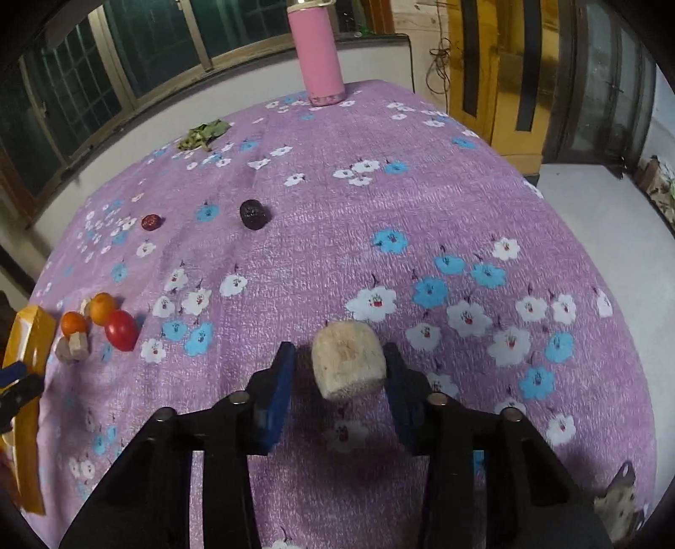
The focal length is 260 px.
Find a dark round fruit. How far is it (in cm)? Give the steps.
Pixel: (254, 214)
Opposite edges: (241, 220), (265, 209)
Size in pixels = √((265 - 241)² + (220 - 209)²) = 26 px
Actual size ≈ 2.0 cm
Distance from the camera = focal length × actual size / size in pixels = 260 × 2.0 / 26 = 20.0 cm
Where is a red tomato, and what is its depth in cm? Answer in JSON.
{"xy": [120, 324], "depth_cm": 13.9}
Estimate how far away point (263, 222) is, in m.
0.194
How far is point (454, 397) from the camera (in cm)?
10.5
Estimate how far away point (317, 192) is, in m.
0.209
